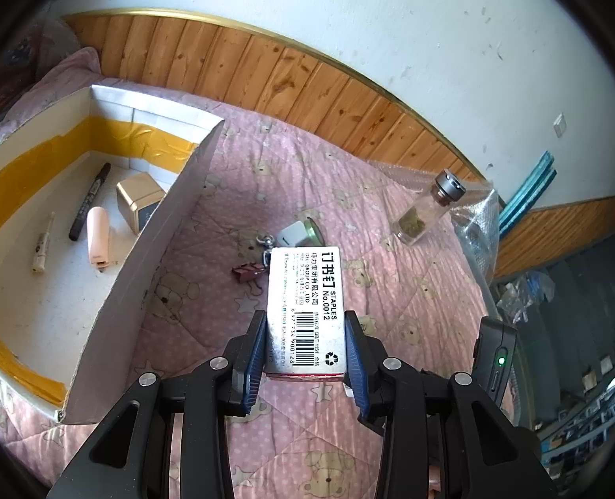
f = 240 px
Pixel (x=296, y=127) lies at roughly 61.2 cm from the camera.
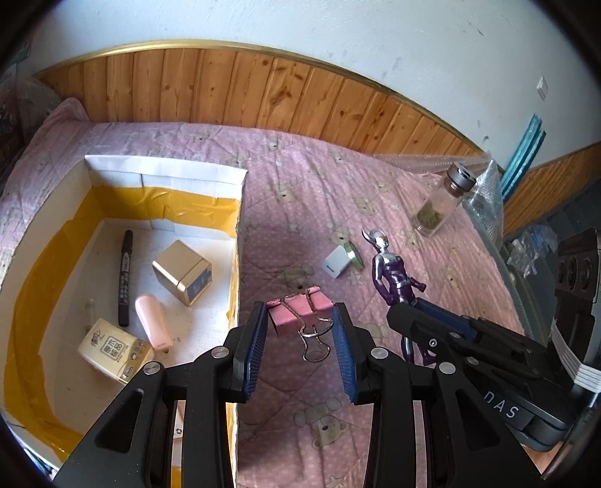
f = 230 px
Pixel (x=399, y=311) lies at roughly 13.5 cm from the camera.
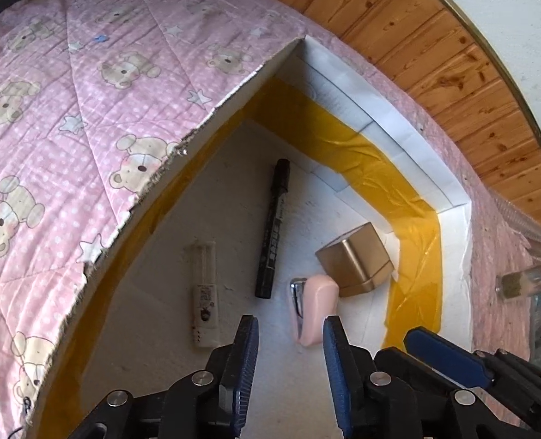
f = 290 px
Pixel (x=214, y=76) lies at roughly 29.1 cm from the camera.
